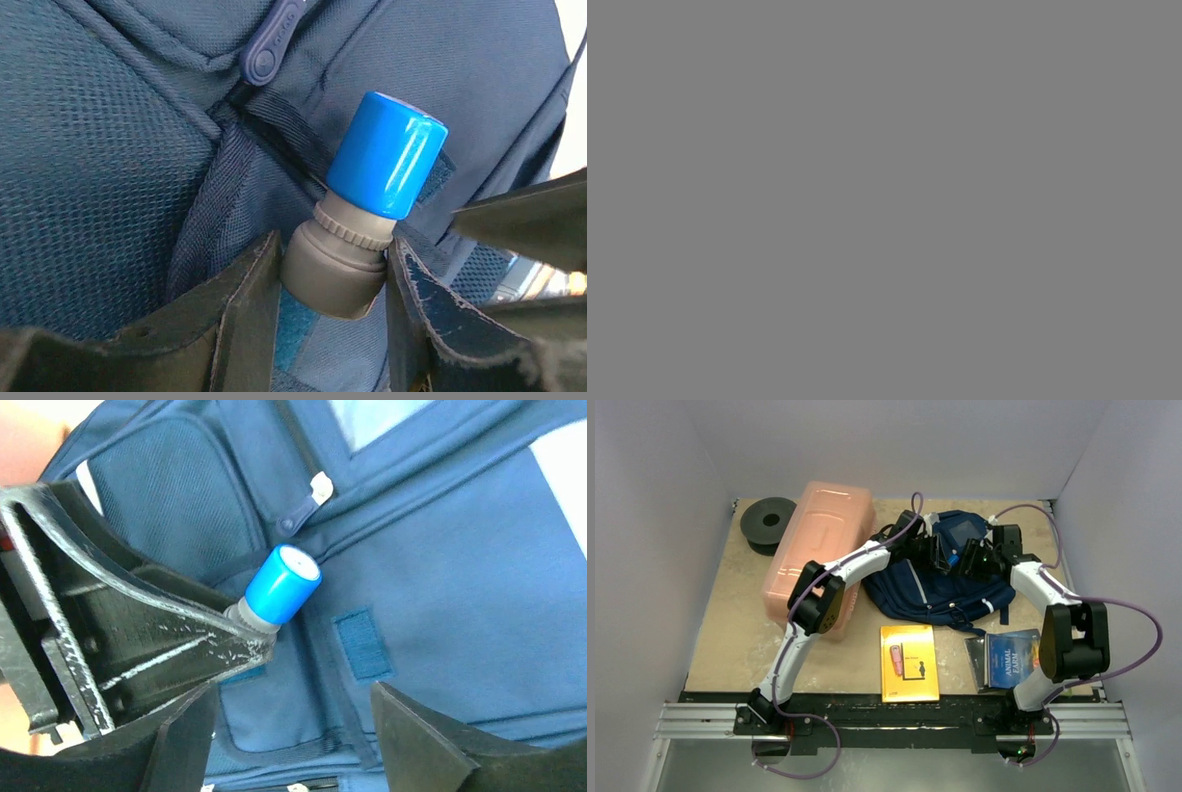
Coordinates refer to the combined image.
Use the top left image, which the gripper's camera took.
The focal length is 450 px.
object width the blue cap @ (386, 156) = 1 inch
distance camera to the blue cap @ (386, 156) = 5 inches
